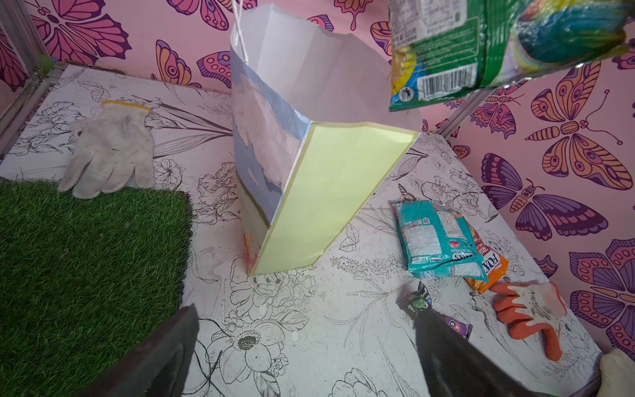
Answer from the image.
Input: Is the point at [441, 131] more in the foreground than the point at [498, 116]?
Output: No.
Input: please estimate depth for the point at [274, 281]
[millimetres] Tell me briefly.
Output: I'd estimate 349 millimeters.
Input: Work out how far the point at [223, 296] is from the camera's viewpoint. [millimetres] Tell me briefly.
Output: Approximately 314 millimeters.
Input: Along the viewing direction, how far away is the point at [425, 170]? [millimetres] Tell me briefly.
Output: 685 millimeters or so.
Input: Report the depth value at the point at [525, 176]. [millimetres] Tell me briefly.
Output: It's about 684 millimeters away.
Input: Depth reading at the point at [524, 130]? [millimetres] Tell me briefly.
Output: Close to 689 millimeters.
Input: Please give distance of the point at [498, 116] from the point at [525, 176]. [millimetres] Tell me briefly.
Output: About 205 millimeters, straight-line.
